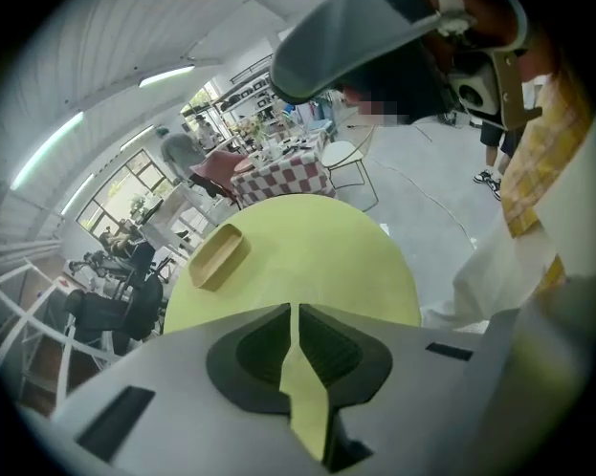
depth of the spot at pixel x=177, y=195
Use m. 1.412 meters
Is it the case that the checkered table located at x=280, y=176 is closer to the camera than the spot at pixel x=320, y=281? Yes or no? No
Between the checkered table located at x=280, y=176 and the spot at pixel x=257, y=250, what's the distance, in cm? 64.7 centimeters
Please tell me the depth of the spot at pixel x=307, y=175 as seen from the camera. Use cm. 80.3 centimeters
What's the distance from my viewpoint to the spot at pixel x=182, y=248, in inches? 82.4 inches
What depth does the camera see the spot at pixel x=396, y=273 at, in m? 0.202 meters
